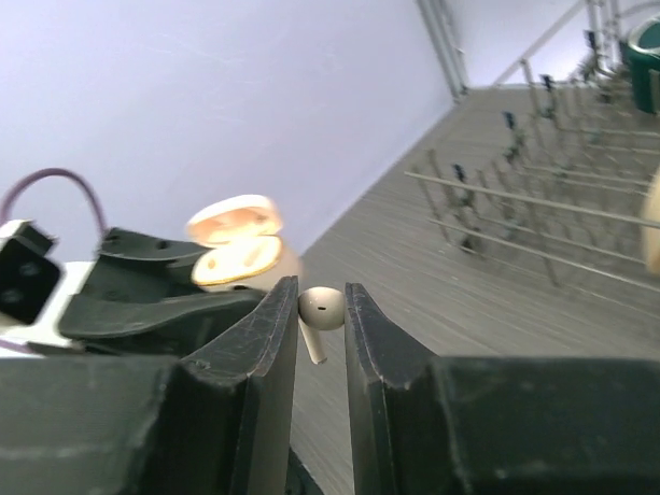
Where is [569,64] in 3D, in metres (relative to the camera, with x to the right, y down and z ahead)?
(0.412, -0.316, 0.720)

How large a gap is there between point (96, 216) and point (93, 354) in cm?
45.7

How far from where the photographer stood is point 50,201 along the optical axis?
0.589 meters

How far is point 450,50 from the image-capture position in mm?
863

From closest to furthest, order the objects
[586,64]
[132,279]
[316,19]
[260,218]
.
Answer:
[260,218] → [132,279] → [586,64] → [316,19]

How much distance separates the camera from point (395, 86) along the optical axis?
0.842 meters

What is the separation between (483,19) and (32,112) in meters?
0.761

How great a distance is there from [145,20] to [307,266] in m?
0.436

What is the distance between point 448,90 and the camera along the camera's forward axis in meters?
0.918

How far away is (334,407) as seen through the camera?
1.612ft

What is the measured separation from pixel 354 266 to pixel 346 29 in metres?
0.432

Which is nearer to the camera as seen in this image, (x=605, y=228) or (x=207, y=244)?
(x=207, y=244)

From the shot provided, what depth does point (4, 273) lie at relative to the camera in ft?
0.757

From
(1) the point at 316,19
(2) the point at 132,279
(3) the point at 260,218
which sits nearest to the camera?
(3) the point at 260,218

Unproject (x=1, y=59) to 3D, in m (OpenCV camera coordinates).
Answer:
(-0.410, -0.234, 0.518)

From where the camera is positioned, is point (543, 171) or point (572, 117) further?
point (572, 117)

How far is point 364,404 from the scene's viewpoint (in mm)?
68

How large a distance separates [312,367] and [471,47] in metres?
0.706

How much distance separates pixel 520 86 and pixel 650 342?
57.1 centimetres

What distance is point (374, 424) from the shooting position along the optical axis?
0.179 ft

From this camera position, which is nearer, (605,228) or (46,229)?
(605,228)

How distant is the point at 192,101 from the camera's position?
650 mm

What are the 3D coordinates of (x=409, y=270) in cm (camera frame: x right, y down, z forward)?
(11.0, 3.2, 58.5)
